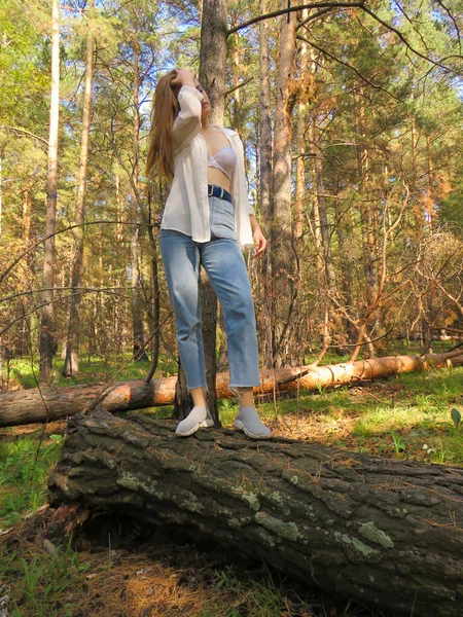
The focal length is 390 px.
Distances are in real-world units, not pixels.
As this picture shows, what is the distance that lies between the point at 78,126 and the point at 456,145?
47.9ft

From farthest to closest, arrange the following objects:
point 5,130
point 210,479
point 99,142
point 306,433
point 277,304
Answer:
point 99,142 > point 5,130 > point 277,304 > point 306,433 > point 210,479

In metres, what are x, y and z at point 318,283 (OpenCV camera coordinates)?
(1.19, -0.34, 5.35)

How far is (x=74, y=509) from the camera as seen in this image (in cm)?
225

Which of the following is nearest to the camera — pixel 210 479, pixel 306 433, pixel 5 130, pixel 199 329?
pixel 210 479

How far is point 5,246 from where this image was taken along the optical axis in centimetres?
1184

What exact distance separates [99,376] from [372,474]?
7728 millimetres

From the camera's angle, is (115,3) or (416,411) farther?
(115,3)

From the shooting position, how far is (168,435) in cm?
226

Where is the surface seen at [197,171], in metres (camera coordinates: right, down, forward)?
(-0.20, -0.80, 2.29)

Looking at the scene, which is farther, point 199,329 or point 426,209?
point 426,209

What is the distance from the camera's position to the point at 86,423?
2488 millimetres

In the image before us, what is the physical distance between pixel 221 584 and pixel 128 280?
18573mm

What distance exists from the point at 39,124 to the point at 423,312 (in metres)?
15.4

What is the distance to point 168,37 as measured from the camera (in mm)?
14289

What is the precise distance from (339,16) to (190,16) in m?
6.54

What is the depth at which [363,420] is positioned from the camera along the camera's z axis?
4059 millimetres

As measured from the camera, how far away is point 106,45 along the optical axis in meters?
11.8

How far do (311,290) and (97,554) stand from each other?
4346mm

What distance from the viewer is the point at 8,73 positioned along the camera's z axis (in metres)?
11.1

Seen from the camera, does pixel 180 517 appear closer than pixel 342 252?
Yes

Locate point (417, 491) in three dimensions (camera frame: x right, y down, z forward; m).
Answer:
(0.72, 0.71, 1.52)

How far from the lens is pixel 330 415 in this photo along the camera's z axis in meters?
4.57
